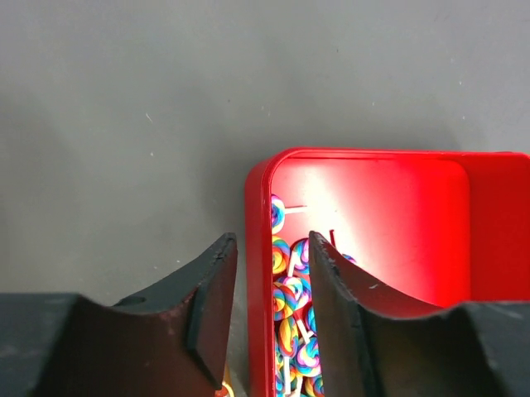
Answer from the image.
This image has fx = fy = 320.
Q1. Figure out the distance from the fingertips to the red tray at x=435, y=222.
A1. approx. 16.4 centimetres

